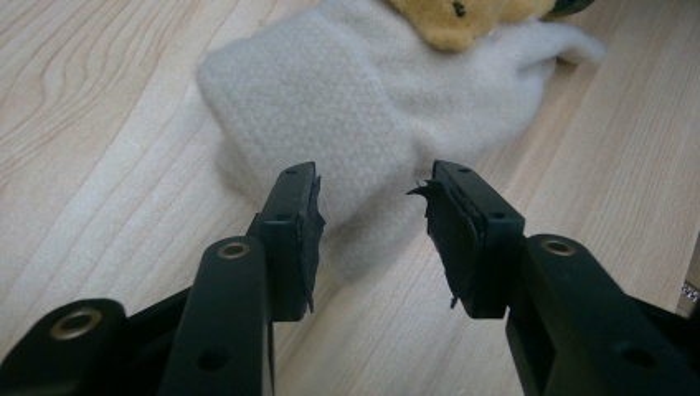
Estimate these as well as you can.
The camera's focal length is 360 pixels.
larger camera distance the spot at (169, 40) or the spot at (289, 187):
spot at (169, 40)
distance camera to the spot at (156, 137) (inches):
5.8
camera depth of the spot at (43, 157) (inches):
5.4
the spot at (316, 365) distance to camera (inches):
5.2
Distance (the spot at (43, 157), the spot at (169, 40)) (inches):
2.8
